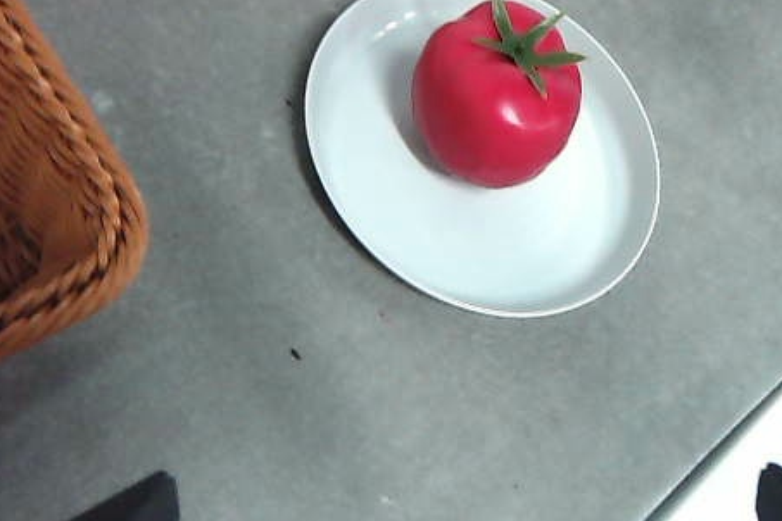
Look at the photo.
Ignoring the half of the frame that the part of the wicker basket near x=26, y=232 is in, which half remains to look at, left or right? Right
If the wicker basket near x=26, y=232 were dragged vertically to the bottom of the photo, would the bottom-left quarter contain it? Yes
